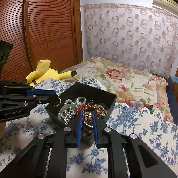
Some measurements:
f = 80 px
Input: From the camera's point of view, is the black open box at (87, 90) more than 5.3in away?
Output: Yes.
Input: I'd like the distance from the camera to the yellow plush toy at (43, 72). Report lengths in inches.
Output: 23.4in from the camera.
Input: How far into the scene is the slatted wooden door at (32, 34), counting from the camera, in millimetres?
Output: Depth: 566mm.
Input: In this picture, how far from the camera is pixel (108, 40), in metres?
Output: Somewhere near 1.704m.
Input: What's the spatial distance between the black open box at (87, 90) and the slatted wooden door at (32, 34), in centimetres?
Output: Roughly 84.4cm in a straight line.
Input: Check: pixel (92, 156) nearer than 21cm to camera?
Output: Yes.
